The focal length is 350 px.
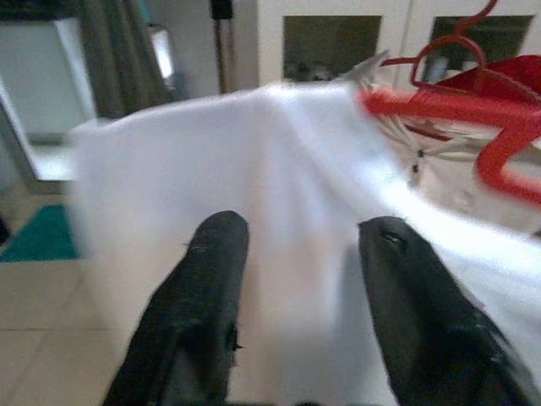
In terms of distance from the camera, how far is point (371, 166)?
4.25 inches

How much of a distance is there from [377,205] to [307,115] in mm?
35

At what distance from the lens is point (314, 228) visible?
0.357 ft

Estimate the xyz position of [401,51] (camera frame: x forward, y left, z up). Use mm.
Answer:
(875, -325, 389)

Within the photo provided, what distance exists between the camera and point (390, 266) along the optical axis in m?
0.077

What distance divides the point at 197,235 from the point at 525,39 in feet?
3.753

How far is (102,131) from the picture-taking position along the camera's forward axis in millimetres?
138

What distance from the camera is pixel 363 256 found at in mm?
93

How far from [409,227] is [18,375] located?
112.1 centimetres

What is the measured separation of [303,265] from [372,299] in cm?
2.8

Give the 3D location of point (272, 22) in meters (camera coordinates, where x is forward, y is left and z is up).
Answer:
(0.824, 0.004, 0.435)

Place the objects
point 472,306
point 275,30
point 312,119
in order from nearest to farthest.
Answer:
point 472,306 < point 312,119 < point 275,30

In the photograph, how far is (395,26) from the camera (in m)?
0.845

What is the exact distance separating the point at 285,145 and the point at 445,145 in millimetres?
416

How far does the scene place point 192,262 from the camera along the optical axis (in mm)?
72

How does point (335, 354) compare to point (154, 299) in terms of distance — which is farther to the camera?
point (335, 354)

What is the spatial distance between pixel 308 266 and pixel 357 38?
922 mm

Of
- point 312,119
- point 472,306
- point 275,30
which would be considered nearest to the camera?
point 472,306

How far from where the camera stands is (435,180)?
480 mm

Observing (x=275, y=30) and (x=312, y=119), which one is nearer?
(x=312, y=119)

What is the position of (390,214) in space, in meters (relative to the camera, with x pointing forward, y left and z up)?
(0.107, -0.036, -0.003)

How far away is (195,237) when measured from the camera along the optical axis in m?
0.084

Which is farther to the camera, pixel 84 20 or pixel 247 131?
pixel 84 20
